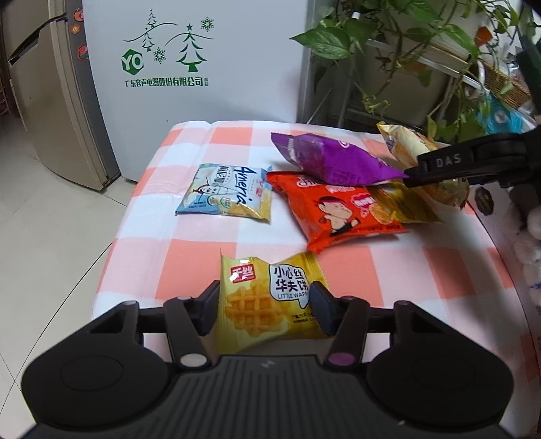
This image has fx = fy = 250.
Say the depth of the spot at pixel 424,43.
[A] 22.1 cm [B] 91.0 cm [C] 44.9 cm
A
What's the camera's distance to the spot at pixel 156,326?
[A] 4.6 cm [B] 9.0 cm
B
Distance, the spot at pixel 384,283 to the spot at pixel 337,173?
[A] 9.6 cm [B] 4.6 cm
A
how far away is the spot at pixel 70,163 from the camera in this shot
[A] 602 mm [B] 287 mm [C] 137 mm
A
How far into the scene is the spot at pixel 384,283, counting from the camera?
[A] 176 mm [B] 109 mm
A
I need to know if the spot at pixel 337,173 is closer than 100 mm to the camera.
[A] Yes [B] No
B
